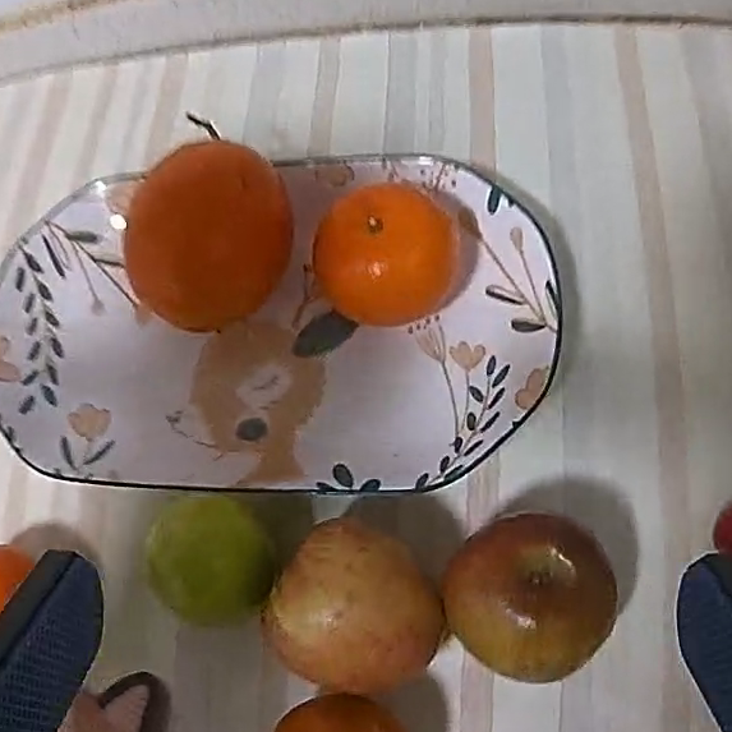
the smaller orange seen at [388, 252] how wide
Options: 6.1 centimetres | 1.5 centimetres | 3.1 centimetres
6.1 centimetres
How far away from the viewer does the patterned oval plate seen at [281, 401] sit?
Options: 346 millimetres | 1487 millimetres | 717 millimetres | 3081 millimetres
346 millimetres
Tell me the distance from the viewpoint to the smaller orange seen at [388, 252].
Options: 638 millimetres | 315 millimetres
315 millimetres
